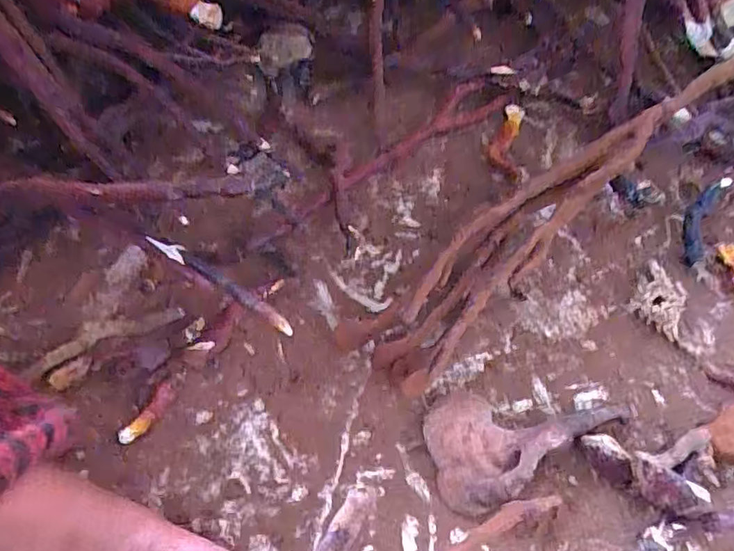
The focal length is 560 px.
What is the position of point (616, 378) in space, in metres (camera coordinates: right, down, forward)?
(0.193, 0.081, 0.432)

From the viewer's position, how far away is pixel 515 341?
0.445 metres

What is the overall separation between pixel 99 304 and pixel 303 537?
0.792 ft

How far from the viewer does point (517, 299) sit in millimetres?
464

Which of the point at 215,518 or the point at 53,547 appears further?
the point at 215,518

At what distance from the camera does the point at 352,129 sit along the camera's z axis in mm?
539

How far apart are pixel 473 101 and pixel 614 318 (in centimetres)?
24.7

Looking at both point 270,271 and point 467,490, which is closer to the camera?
point 467,490

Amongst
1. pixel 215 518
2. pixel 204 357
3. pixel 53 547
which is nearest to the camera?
pixel 53 547

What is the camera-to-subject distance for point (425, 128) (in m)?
0.540

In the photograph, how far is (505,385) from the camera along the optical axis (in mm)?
425

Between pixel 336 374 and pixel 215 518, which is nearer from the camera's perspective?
pixel 215 518

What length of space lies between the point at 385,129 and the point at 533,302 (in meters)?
0.213

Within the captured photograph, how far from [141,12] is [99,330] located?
25.6 centimetres

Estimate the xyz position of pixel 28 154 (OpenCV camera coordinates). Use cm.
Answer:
(-27.7, -9.7, 45.8)

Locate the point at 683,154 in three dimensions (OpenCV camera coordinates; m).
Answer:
(0.296, -0.110, 0.542)

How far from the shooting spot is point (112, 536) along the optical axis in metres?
0.283

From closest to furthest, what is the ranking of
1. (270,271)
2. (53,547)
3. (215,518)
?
(53,547) < (215,518) < (270,271)

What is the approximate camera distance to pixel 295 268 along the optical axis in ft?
1.512

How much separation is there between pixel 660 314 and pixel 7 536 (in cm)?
46.8

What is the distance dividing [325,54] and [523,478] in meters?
0.402

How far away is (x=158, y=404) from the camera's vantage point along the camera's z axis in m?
0.394

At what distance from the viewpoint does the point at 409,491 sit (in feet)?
1.250
